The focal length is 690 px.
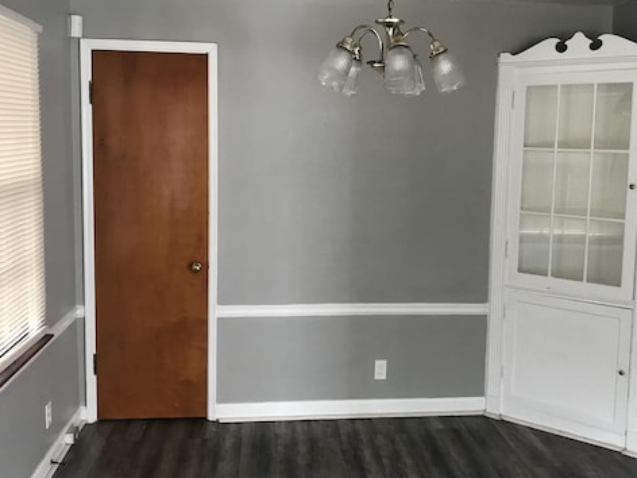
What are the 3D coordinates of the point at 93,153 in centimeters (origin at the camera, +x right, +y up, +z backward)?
(-124, 47, -384)

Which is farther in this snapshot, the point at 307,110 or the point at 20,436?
the point at 307,110

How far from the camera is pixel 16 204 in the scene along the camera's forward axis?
2919 mm

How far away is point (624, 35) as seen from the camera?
12.4ft

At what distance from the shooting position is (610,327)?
363 centimetres

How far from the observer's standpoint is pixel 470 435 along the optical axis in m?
3.88

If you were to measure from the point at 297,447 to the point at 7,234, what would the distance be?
1855 mm

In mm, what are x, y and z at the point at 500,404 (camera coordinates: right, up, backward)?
(1093, -995, -4101)

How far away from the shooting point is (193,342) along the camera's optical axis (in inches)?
159

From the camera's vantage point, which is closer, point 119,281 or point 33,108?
point 33,108

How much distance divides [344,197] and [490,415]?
1590mm

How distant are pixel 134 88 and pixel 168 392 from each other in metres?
1.75

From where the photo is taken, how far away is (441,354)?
13.6 feet

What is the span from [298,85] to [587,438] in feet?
8.34

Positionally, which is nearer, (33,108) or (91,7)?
(33,108)

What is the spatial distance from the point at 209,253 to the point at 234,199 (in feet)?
1.12

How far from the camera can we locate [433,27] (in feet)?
12.7

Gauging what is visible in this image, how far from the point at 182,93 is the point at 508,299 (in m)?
2.20

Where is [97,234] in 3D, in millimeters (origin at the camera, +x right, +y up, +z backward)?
(-1234, 28, -3910)

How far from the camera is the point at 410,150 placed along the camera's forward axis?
12.9 feet

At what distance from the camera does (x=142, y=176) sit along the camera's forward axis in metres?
3.87
